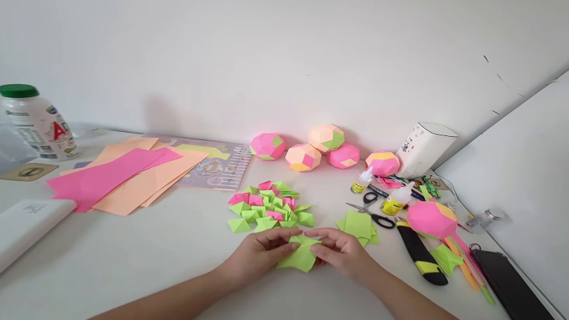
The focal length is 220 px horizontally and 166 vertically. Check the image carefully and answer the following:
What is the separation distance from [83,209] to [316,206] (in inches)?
16.49

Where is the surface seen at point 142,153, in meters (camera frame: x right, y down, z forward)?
(-0.334, -0.026, 0.590)

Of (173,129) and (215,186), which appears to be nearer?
(215,186)

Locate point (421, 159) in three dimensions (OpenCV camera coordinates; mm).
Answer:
(367, -1, 552)

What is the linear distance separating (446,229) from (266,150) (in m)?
0.443

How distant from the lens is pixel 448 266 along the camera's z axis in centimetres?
40.6

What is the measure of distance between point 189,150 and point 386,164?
52.4cm

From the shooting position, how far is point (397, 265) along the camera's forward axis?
40.3 cm

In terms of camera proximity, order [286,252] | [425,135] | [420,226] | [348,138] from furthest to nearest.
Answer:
[348,138], [425,135], [420,226], [286,252]

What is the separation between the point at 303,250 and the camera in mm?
375

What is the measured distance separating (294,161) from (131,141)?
421 mm

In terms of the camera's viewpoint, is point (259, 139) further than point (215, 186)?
Yes

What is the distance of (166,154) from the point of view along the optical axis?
0.599 meters

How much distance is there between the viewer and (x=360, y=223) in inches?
18.55

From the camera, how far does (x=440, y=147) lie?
0.522 meters

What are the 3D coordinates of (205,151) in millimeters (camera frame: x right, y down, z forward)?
(-204, -31, 624)

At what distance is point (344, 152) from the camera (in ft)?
1.883

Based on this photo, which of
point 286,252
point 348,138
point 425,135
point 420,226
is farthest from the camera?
point 348,138

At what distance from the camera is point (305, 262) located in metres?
0.375

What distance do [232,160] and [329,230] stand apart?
34.1cm

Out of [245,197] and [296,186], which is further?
[296,186]

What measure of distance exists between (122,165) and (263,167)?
30.1 centimetres

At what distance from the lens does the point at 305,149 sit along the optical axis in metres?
0.545
